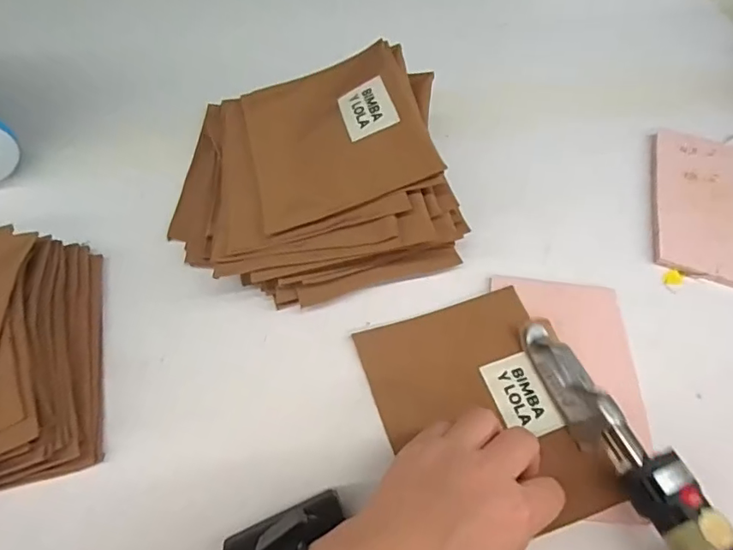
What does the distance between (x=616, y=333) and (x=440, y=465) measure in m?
0.210

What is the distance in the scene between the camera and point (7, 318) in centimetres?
33.6

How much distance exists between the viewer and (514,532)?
0.253 m

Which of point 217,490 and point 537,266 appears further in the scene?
point 537,266

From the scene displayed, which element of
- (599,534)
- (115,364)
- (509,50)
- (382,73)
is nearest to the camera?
(599,534)

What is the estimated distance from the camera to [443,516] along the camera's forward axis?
0.837ft

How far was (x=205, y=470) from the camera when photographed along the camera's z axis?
0.344m

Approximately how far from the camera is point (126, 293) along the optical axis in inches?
16.28

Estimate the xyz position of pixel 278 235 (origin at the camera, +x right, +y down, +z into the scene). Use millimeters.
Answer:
(-64, -29, 378)

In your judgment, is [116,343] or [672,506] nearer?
[672,506]

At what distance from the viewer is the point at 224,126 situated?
472mm

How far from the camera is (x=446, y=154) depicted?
0.503m

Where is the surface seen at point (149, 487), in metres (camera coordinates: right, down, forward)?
(-0.140, 0.137, 0.333)

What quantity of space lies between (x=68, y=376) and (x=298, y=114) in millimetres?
266

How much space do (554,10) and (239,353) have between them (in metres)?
0.688

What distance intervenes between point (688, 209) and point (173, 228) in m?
0.465

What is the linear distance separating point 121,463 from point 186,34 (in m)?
1.415

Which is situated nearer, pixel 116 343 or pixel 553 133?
pixel 116 343

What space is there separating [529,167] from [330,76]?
0.695ft

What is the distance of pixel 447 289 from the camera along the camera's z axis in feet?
1.387

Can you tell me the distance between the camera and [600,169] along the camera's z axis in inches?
20.19

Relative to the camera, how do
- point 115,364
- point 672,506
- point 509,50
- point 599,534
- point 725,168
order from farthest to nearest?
point 509,50 → point 725,168 → point 115,364 → point 599,534 → point 672,506

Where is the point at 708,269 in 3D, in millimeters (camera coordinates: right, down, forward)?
(294, -5, 442)
